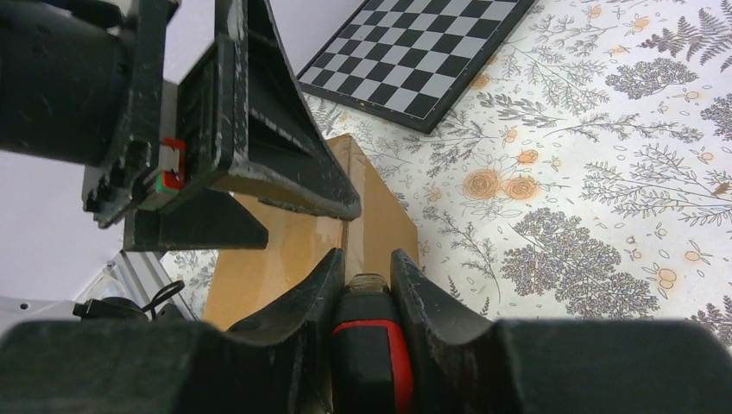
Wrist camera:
Looking through the camera, the spot at column 512, row 81 is about 18 inches away.
The distance of the spot at column 622, row 284 from the spot at column 197, row 258 is about 21 inches.
Along the depth axis, the spot at column 622, row 284 lies beyond the spot at column 538, row 347 by 11 inches.
The scene depth at the spot at column 528, row 285 is 13 inches.
The camera sees the spot at column 658, row 193 at a depth of 13 inches.
The spot at column 528, row 285 and the spot at column 538, row 347 sit about 13 inches from each other.
The vector from the spot at column 658, row 193 to the spot at column 512, row 81 has a length of 8 inches.
The spot at column 91, row 308 appears at a camera distance of 14 inches.
